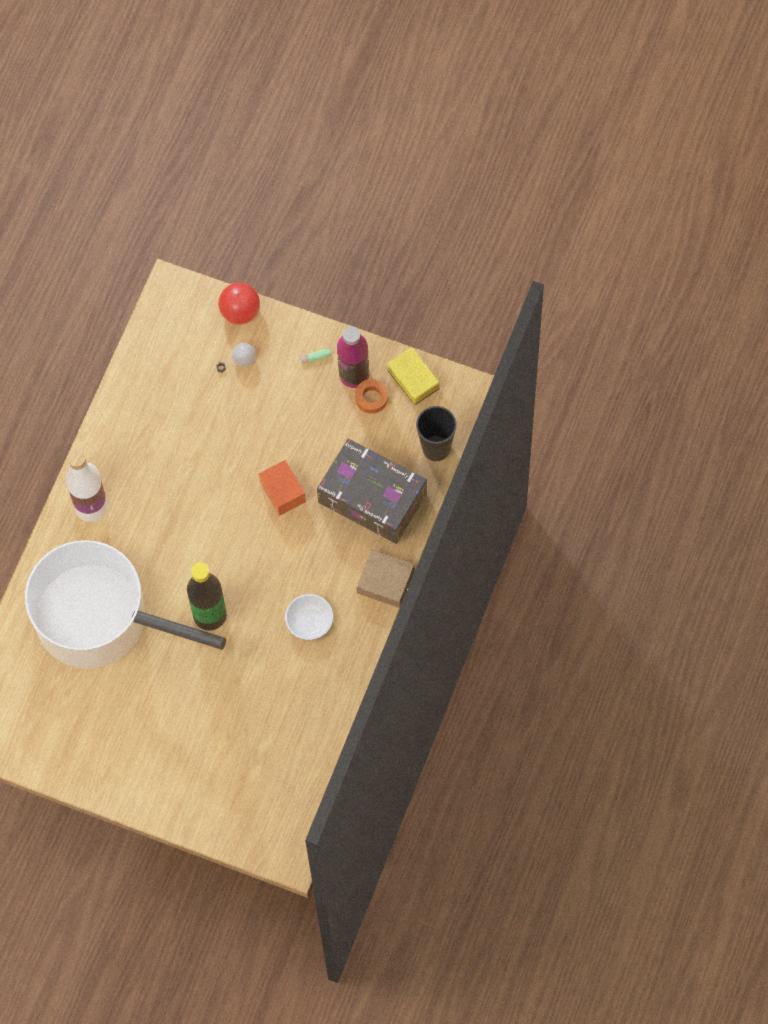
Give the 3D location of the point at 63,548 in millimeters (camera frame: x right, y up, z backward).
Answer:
(-558, -64, -5182)

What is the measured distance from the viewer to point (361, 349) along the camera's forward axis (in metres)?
5.271

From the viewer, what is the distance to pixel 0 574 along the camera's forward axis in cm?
594.4

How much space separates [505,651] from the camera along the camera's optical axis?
586.8 centimetres

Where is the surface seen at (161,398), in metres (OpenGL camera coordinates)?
(-0.403, 0.206, -5.395)

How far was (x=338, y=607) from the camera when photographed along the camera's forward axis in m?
5.247

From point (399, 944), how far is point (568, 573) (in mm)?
820

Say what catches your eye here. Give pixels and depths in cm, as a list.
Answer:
- sponge [413,376]: 536.7 cm
- bottle [85,488]: 517.4 cm

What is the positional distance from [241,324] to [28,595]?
657 mm

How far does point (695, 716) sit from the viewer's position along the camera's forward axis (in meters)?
5.815

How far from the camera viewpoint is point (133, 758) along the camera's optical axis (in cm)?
515.5

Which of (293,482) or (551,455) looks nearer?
(293,482)

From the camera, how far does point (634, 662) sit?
230.54 inches

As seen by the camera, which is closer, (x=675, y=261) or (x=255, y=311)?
(x=255, y=311)

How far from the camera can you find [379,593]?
521.9 centimetres

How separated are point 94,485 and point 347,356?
504 millimetres

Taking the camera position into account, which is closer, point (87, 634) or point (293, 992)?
point (87, 634)

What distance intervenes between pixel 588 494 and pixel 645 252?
55.3 centimetres
